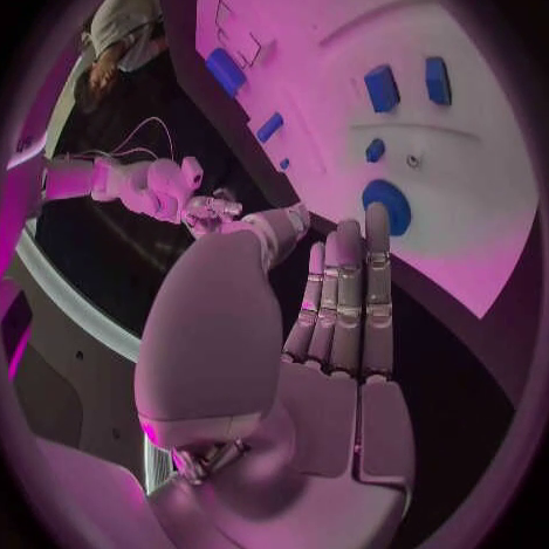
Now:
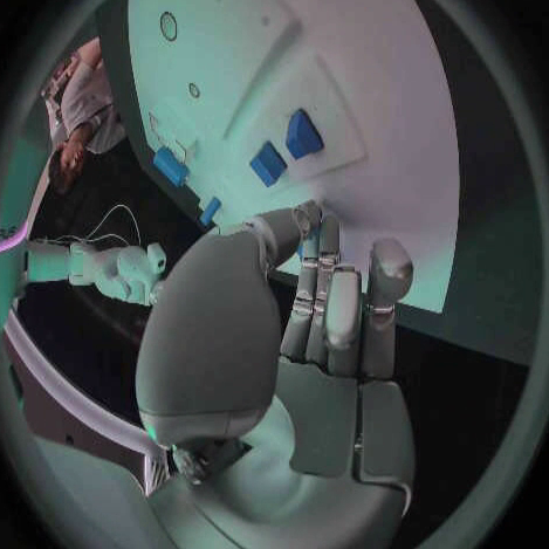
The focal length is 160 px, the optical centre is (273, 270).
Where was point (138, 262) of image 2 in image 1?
[171, 176]
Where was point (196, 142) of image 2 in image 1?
[273, 42]
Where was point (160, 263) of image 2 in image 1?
[196, 178]
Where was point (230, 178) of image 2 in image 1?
[308, 93]
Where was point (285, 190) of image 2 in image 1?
[379, 125]
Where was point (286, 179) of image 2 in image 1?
[389, 114]
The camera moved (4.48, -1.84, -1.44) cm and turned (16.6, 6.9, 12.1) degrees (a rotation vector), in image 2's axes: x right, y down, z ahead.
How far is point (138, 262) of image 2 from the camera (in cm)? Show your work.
In image 1: (171, 176)
Lens distortion: too large to triangulate
Depth ≈ 30.0 cm
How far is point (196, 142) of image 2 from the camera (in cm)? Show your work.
In image 1: (273, 42)
Lens distortion: too large to triangulate
Depth ≈ 15.3 cm
